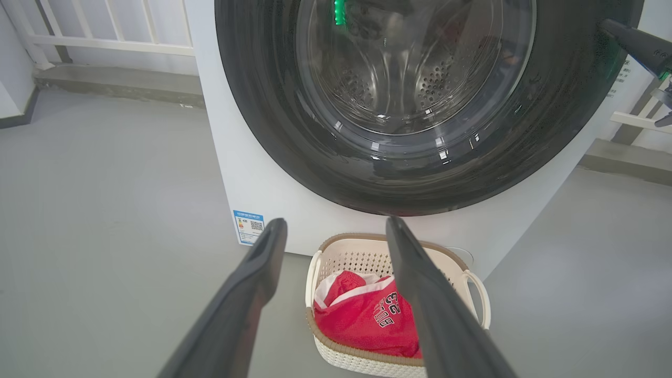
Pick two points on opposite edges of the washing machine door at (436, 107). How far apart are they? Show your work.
Real size ≈ 47.0 cm
Edge pixels: (238, 107), (597, 107)
Apparent size = 597 - 238 = 359 px
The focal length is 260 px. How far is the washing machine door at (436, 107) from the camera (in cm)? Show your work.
Distance = focal length × real size / apparent size = 260 × 47.0 / 359 = 34.0 cm
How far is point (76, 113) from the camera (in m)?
1.131
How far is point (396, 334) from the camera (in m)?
0.401
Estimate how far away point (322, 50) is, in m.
0.384
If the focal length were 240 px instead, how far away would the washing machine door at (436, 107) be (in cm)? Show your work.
Distance = focal length × real size / apparent size = 240 × 47.0 / 359 = 31.4 cm
